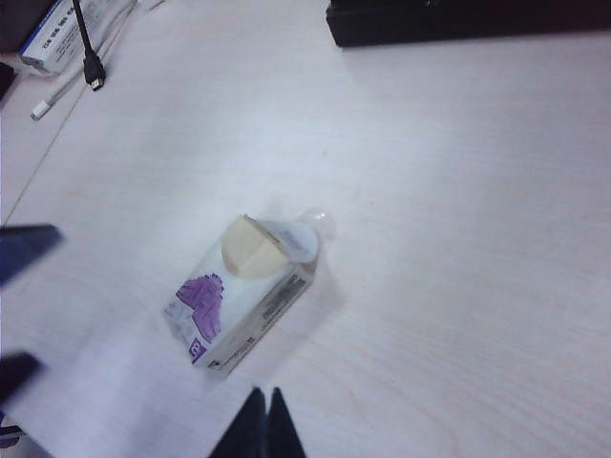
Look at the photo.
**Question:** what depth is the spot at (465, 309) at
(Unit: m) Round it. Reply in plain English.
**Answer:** Its depth is about 0.20 meters.

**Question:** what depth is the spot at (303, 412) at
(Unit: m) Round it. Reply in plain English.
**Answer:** Its depth is about 0.21 meters.

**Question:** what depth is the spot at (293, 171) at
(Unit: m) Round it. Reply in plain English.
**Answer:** Its depth is about 0.28 meters.

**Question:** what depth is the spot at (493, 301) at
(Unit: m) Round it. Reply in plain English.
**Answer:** Its depth is about 0.19 meters.

